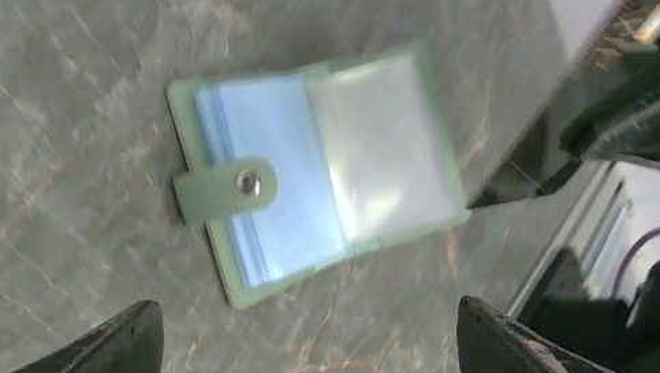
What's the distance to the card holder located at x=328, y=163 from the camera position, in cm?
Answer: 31.6 centimetres.
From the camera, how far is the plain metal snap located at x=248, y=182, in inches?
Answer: 9.9 inches.
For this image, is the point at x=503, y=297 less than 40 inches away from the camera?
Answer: Yes.
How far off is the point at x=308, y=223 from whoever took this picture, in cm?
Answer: 29.4 centimetres.
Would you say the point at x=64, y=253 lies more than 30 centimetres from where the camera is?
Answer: No.
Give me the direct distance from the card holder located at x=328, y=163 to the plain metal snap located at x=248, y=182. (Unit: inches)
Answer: 2.9 inches.
